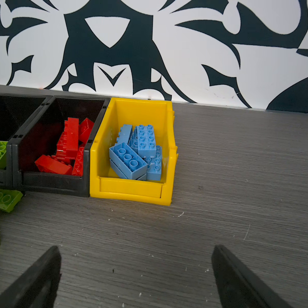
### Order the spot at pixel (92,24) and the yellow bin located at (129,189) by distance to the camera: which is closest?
the yellow bin located at (129,189)

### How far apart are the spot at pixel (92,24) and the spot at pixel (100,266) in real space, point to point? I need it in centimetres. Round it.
49 cm

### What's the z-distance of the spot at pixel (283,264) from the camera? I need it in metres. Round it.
0.24 m

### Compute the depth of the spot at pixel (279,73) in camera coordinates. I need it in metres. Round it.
0.44 m

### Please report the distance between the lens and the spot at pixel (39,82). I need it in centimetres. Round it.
54 cm

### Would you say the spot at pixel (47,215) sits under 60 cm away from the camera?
yes

